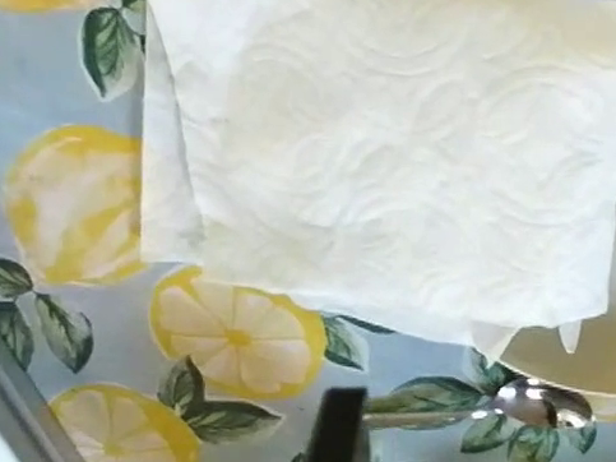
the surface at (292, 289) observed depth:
40cm
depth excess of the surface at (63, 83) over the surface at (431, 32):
7cm
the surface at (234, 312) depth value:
44cm
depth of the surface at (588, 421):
42cm
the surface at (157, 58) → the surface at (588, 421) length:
25cm
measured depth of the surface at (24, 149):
41cm
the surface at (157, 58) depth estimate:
38cm
